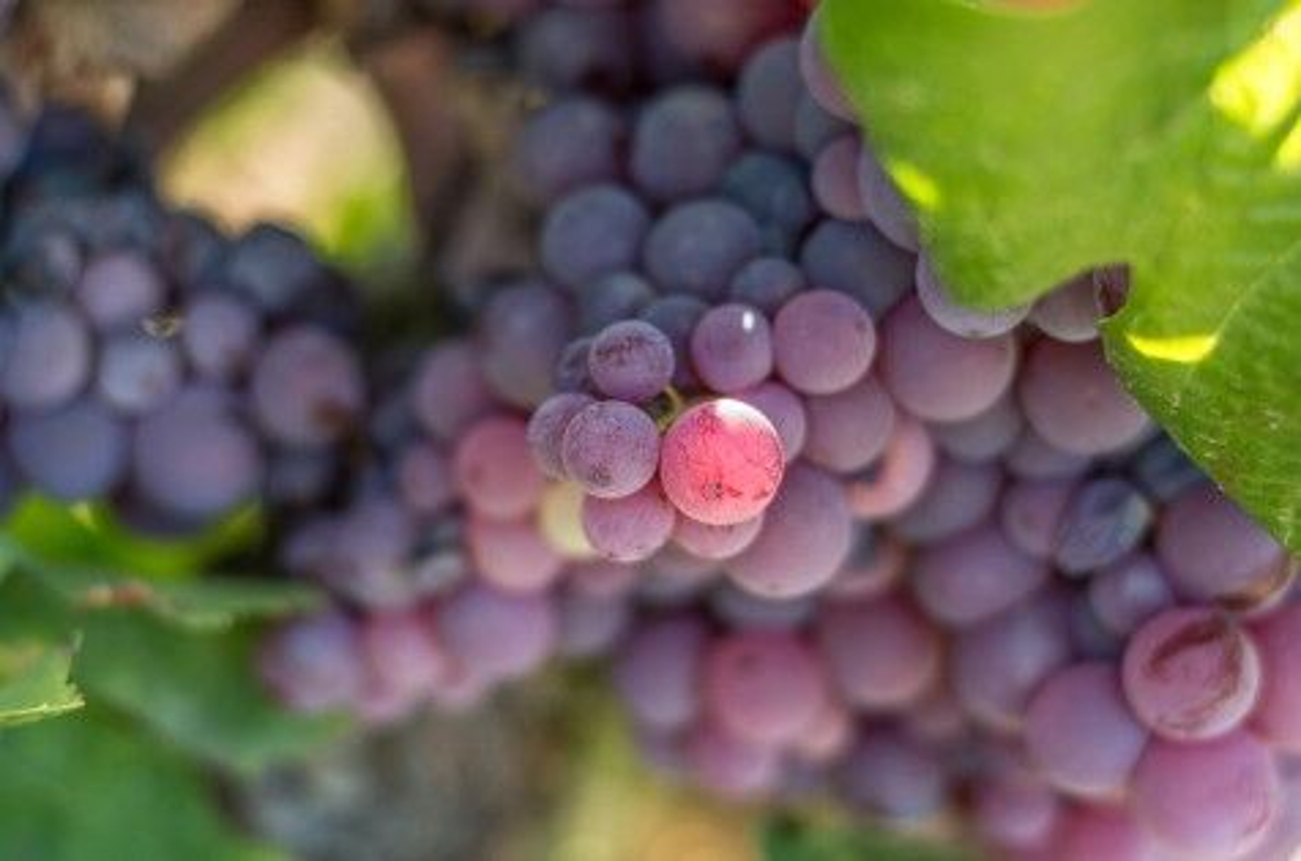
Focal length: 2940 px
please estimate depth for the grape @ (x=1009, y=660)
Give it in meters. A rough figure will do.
0.31 m
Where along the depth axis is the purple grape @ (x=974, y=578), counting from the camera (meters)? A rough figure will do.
0.31 m
